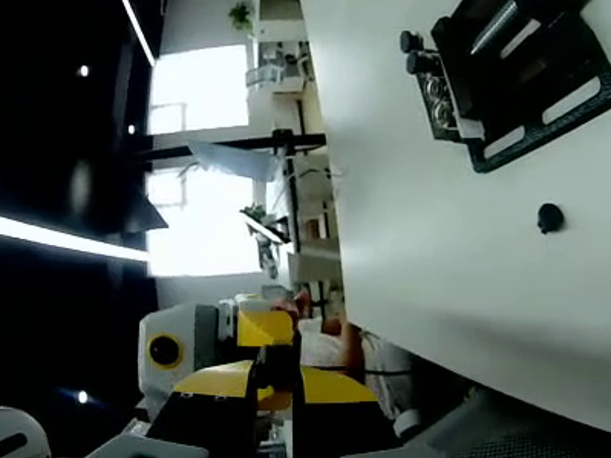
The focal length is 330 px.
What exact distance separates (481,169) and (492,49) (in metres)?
0.103

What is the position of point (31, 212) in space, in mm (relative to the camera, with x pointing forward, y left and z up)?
(1972, 2242, 107)

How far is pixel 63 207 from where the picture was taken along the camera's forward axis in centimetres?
236.3

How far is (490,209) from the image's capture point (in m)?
0.243

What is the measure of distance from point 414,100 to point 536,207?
210 mm

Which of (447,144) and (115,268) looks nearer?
(447,144)

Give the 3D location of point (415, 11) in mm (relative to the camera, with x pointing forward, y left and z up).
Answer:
(293, -134, 241)

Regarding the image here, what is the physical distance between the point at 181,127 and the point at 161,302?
2491 mm

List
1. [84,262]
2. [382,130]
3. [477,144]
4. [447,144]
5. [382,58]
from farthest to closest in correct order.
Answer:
[84,262], [382,130], [382,58], [447,144], [477,144]

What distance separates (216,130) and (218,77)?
82.6cm

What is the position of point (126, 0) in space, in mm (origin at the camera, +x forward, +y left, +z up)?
(2752, 2083, 2770)

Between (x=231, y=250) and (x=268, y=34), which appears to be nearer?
(x=268, y=34)

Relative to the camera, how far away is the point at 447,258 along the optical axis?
0.317 m

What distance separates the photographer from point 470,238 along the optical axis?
0.276 m

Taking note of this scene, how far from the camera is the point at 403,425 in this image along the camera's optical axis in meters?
0.743

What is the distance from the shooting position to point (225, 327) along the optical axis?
0.753ft

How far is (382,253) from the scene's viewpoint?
502 millimetres

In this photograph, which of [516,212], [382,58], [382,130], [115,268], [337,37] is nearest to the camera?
[516,212]

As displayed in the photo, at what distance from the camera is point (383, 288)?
1.638 ft

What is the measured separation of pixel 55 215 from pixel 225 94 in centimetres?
285.8

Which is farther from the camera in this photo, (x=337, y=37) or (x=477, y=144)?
(x=337, y=37)

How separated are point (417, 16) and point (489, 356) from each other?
0.353 meters

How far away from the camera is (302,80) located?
13.048 ft
